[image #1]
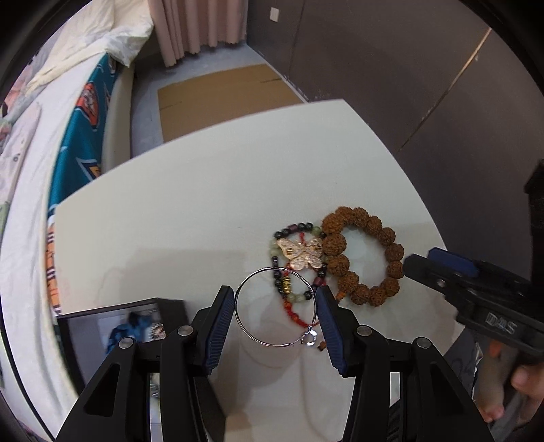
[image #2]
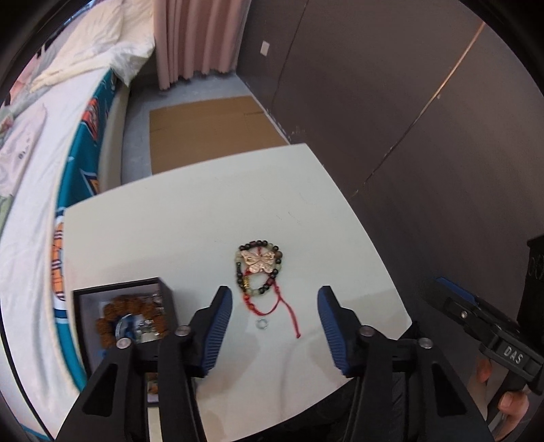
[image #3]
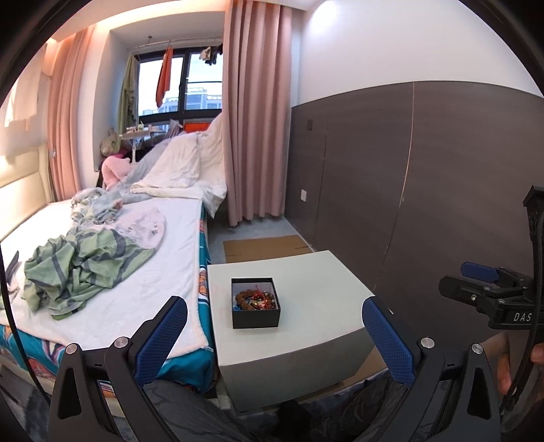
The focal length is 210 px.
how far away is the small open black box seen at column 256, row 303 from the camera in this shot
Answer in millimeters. 486 mm
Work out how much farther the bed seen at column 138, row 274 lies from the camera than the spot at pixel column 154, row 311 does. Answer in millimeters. 116 mm
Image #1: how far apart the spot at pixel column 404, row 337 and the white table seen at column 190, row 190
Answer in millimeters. 259 mm
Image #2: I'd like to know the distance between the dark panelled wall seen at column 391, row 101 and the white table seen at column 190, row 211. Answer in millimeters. 640 mm
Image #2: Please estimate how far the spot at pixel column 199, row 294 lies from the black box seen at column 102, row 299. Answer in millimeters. 115 mm
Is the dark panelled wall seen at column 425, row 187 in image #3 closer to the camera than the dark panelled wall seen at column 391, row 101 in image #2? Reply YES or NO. NO
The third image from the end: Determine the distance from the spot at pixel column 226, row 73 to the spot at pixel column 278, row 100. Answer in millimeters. 410 mm
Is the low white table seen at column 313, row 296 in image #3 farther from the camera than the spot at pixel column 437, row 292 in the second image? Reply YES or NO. YES
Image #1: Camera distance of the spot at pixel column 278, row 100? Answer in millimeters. 872 mm
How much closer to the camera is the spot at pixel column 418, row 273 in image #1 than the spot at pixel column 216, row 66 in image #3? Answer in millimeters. 2009 mm
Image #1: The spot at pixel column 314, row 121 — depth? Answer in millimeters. 232 mm
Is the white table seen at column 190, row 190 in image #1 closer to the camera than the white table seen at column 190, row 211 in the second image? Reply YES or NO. YES
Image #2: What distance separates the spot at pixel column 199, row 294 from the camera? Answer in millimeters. 219 mm
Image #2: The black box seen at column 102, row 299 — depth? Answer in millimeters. 159 mm
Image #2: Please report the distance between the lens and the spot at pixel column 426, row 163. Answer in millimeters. 450 mm
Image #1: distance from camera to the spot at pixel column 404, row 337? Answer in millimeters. 163 mm
